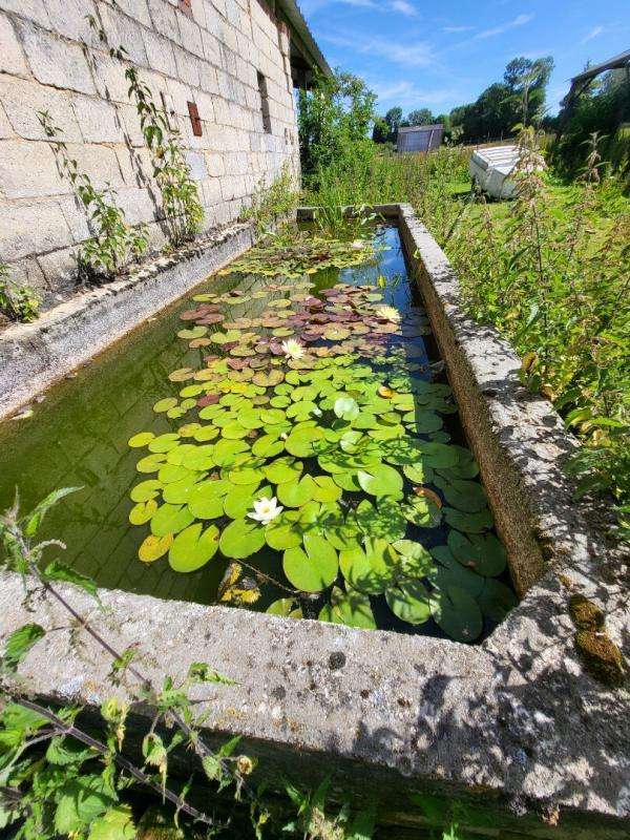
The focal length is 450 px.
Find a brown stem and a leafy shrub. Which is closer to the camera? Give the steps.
Brown stem: at (116, 756), depth ≈ 68.1 cm
Leafy shrub: at (101, 216), depth ≈ 189.9 cm
Comparison: 68.1 < 189.9
Closer: brown stem
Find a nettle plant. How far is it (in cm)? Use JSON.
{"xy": [162, 153], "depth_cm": 223.6}
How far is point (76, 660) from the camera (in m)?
0.727
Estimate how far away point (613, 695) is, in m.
0.653
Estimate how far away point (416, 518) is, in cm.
107.0
